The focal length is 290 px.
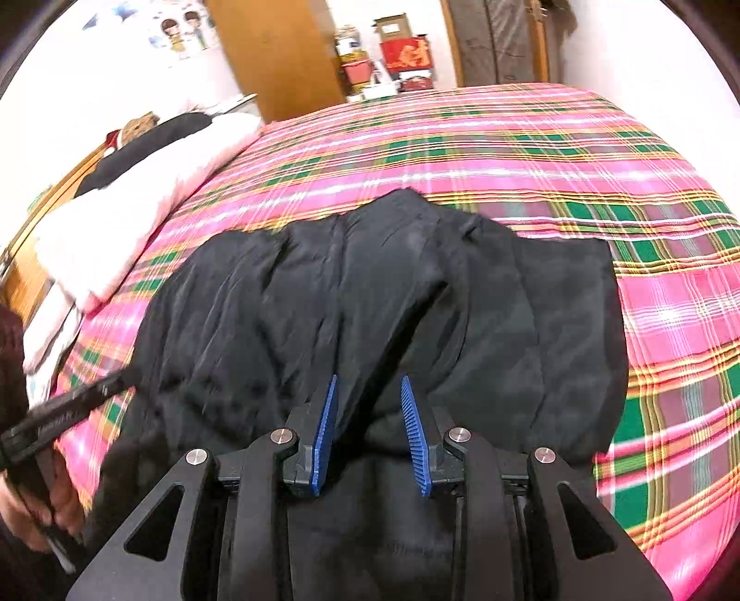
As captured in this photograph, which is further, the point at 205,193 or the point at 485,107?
the point at 205,193

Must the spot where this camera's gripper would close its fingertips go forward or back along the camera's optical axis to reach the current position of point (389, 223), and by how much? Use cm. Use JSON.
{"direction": "forward", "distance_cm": 6.0}

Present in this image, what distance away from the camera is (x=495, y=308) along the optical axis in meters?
0.156

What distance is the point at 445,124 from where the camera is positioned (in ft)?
1.766

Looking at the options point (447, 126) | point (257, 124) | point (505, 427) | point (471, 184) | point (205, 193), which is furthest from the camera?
point (257, 124)

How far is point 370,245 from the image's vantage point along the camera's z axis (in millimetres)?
179

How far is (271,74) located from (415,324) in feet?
7.964

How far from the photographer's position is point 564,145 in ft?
1.246

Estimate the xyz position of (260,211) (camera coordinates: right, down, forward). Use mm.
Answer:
(-199, -181, 475)

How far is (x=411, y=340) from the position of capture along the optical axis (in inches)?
5.89

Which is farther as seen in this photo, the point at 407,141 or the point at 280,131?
the point at 280,131

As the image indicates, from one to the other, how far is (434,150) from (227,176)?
0.630m

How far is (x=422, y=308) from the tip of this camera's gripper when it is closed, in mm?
51

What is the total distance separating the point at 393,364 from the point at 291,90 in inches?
94.02

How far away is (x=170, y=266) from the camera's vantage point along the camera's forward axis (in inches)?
18.60

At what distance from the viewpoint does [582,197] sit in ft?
0.951

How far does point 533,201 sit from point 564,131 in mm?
333

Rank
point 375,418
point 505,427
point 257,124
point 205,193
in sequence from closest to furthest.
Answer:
point 505,427 < point 375,418 < point 205,193 < point 257,124

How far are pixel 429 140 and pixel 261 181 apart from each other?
385 mm

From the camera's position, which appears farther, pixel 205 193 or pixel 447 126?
pixel 205 193

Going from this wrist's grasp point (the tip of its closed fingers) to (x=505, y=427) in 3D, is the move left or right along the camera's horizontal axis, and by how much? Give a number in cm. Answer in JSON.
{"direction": "right", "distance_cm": 7.2}

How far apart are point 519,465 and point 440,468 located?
0.077 feet

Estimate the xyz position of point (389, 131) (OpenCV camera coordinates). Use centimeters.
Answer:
(5.1, -42.1, 57.6)

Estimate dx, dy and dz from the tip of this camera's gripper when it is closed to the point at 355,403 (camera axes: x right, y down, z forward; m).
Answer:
(-0.007, 0.011, 0.011)

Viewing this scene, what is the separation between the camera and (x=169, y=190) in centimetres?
63.0

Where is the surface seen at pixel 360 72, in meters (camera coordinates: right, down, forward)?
(-0.058, -1.907, 1.685)

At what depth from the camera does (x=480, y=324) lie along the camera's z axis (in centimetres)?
15.3
